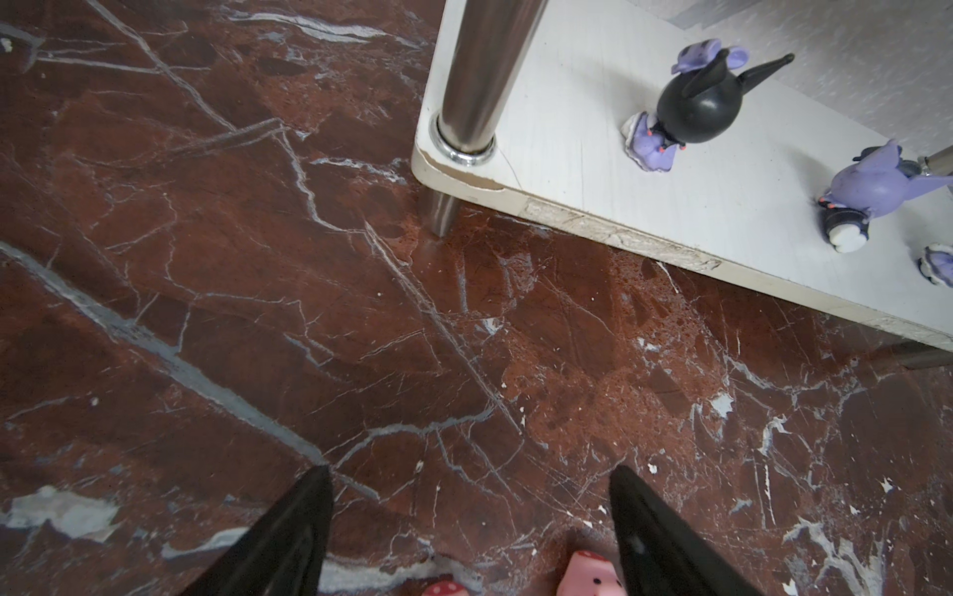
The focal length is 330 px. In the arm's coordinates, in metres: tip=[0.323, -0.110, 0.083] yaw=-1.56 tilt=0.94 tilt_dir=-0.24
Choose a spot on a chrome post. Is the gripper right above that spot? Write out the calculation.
Chrome post: pixel (498, 28)
Where the gripper would land: (423, 474)
Error right in the image ≈ -0.009 m (measured in the arm's xy plane; from this camera angle, the point appears right of the landing spot)
Error up in the image ≈ 0.116 m
Image right, in the arm's axes = (cos(yaw), sin(yaw)) = (cos(-1.56), sin(-1.56)) = (0.011, -1.000)
Image up, in the arm's axes = (-sin(yaw), cos(yaw)) = (1.000, 0.011)
Move = error right × image right + error up × image up = -0.009 × (0.011, -1.000) + 0.116 × (1.000, 0.011) = (0.116, 0.010) m
Goal = tip + move = (0.323, -0.110) + (0.116, 0.010) = (0.439, -0.100) m
Length of the move = √(0.116² + 0.010²) = 0.116 m
Lined up (within 0.02 m)? 0.116 ≥ 0.02, so no
